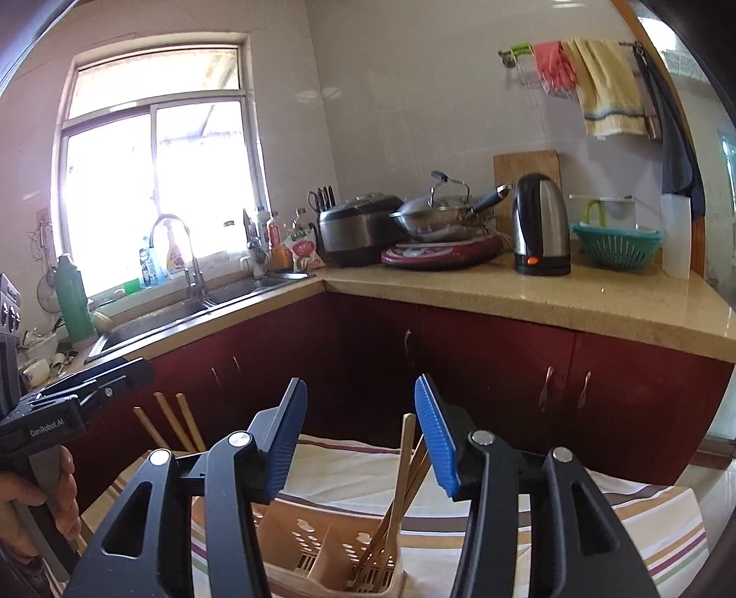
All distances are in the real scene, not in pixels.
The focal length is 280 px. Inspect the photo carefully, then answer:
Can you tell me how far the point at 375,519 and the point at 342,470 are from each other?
0.252 meters

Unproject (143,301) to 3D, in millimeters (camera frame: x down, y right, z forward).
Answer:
(-61, -919, 946)

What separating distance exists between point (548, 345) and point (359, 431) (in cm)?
82.9

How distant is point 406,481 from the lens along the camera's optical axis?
0.144 metres

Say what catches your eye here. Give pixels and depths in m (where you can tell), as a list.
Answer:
- kettle [541,226]: 0.482 m
- rice cooker [359,227]: 0.906 m
- L-shaped counter [552,294]: 0.413 m
- wok [441,215]: 0.714 m
- beige slotted utensil holder [321,542]
- green basket [617,243]

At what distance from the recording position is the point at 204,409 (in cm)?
65.7

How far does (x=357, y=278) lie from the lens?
0.782 metres

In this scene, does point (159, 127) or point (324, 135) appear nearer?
point (159, 127)

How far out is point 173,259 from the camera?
1046mm

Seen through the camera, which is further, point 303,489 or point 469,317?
point 469,317

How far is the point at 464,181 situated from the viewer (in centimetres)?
96.4

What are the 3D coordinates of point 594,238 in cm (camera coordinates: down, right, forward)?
(-18.6, 57.3, 48.7)

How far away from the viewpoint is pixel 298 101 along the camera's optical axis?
125.6cm

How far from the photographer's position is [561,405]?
16.07 inches

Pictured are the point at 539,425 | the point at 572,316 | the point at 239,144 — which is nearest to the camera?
the point at 572,316

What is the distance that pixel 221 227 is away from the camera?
48.42 inches

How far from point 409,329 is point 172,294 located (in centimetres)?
101.1

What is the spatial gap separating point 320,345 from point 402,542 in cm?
69.2
